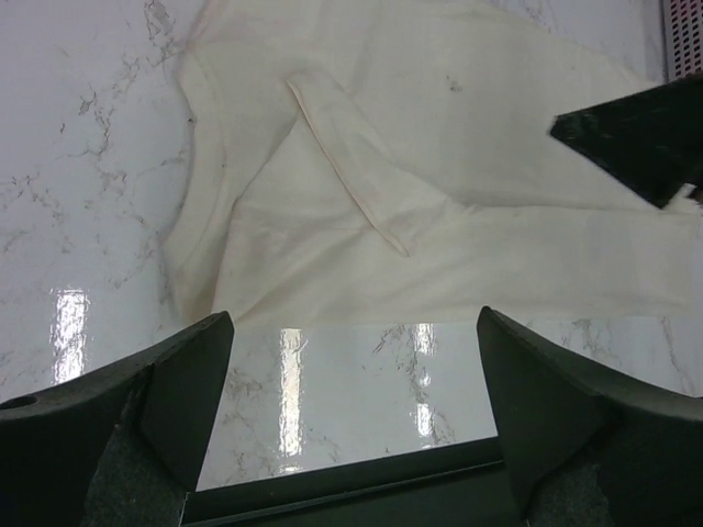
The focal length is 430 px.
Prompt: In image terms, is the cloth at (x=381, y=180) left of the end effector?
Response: no

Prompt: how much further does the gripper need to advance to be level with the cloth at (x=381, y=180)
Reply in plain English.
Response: Only counting the approach direction, the cloth at (x=381, y=180) is forward of the fingertip plane by 23.5 centimetres.

